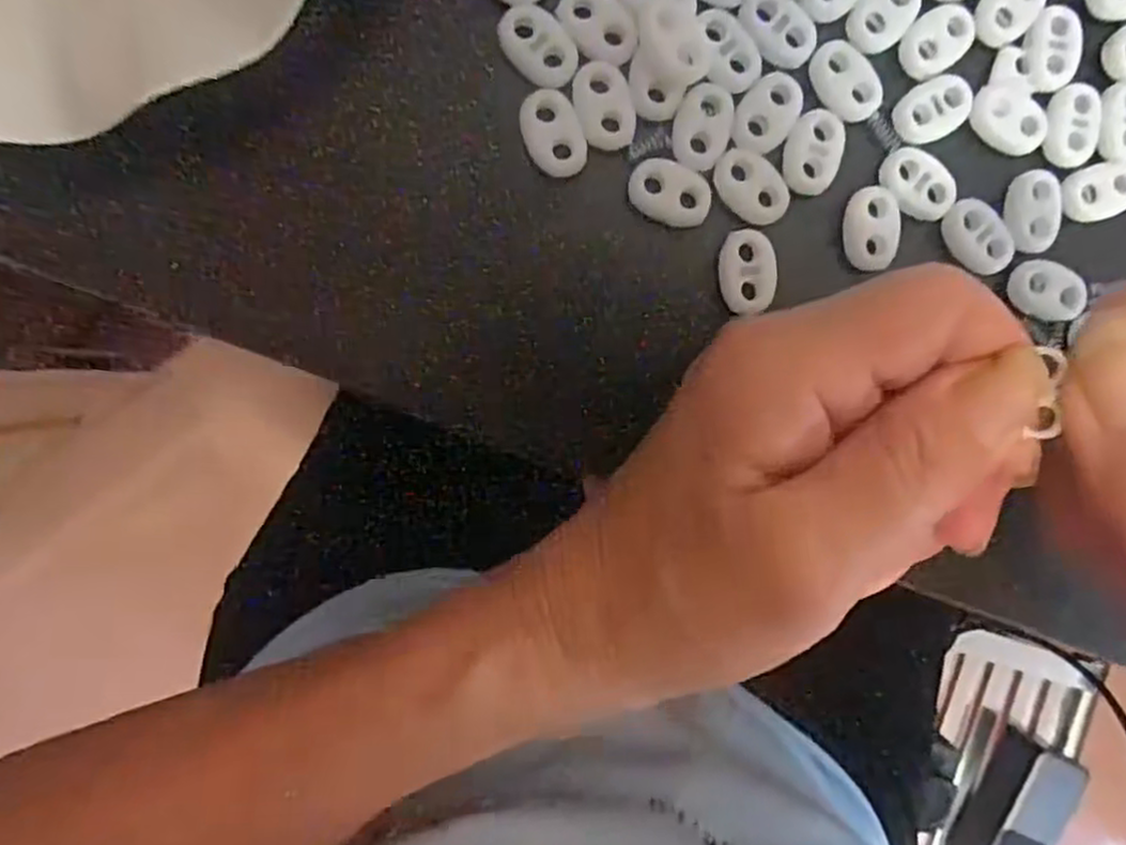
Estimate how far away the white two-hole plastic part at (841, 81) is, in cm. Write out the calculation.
Edge pixels: (816, 52), (875, 112)
Real span ≈ 2.3 cm
Apparent span = √((875 - 816)² + (112 - 52)²) = 84 px
Focal length ≈ 770 px
Depth = focal length · real span / apparent span = 770 · 2.3 / 84 = 21.1 cm
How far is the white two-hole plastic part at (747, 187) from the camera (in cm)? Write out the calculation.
Edge pixels: (721, 157), (781, 217)
Real span ≈ 2.3 cm
Apparent span = √((781 - 721)² + (217 - 157)²) = 85 px
Depth = focal length · real span / apparent span = 770 · 2.3 / 85 = 20.8 cm
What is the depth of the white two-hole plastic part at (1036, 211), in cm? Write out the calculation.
Edge pixels: (1033, 169), (1033, 254)
Real span ≈ 2.4 cm
Apparent span = 254 - 169 = 85 px
Depth = focal length · real span / apparent span = 770 · 2.4 / 85 = 21.7 cm
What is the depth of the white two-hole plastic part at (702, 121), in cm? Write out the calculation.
Edge pixels: (702, 83), (702, 171)
Real span ≈ 2.4 cm
Apparent span = 171 - 83 = 88 px
Depth = focal length · real span / apparent span = 770 · 2.4 / 88 = 21.0 cm
